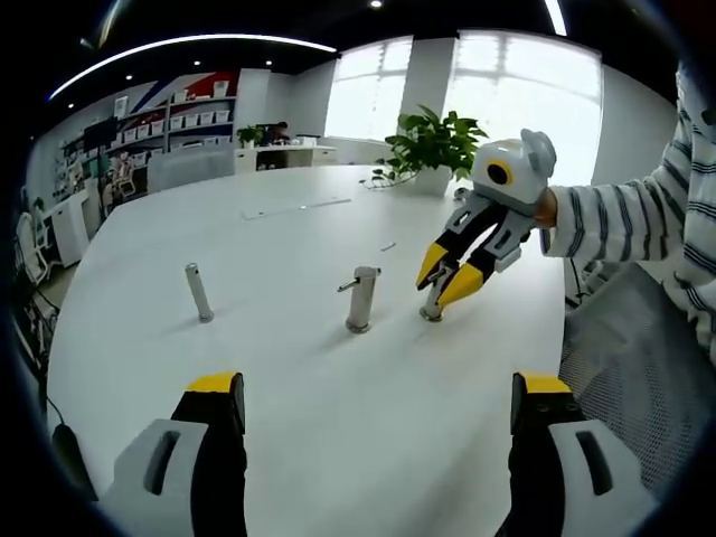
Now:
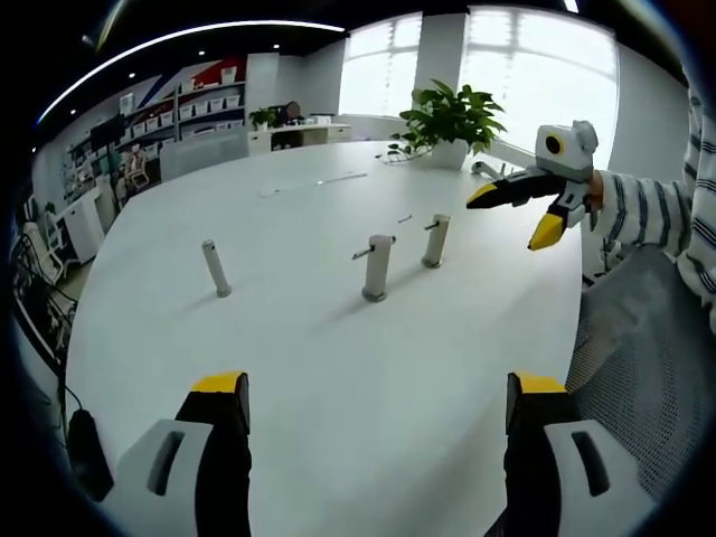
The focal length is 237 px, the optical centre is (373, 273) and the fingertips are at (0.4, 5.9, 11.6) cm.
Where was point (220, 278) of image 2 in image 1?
[202, 303]
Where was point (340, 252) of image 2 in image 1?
[323, 280]
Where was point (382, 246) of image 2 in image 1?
[367, 278]
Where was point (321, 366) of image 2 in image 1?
[306, 397]
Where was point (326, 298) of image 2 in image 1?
[309, 328]
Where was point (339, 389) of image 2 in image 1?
[325, 421]
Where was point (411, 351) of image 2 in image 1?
[396, 383]
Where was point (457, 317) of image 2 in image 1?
[441, 348]
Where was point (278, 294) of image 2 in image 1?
[261, 323]
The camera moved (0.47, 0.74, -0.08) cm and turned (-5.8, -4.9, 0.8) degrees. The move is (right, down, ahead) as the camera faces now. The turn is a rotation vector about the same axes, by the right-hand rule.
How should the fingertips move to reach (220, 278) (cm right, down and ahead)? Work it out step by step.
Same point in image 1: (202, 303)
Lens distortion: too large to triangulate
Depth by eye ≈ 20.7 cm
Right of the camera ≈ -15.9 cm
Down from the camera ≈ 0.5 cm
From the fingertips = (right, down, depth) - fingertips = (-15.9, 0.5, 20.7) - (0.4, 5.9, 11.6) = (-16.3, -5.4, 9.1) cm
If I closed now, would that point be between the fingertips? no
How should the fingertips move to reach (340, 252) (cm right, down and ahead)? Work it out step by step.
Same point in image 1: (323, 280)
Lens distortion: small
Without the rotation = (323, 280) rotated by (5.8, 4.9, -0.8) degrees = (344, 257)
Disparity in y = 257 - 252 = 5 px, too small to triangulate
Depth by eye ≈ 30.0 cm
Right of the camera = (x - centre x) · depth / focal length = (340 - 373) · 30.0 / 237 = -4.2 cm
Down from the camera = (y - centre y) · depth / focal length = (252 - 273) · 30.0 / 237 = -2.7 cm
From the fingertips = (right, down, depth) - fingertips = (-4.2, -2.7, 30.0) - (0.4, 5.9, 11.6) = (-4.6, -8.6, 18.4) cm
If I closed now, would that point be between the fingertips? no
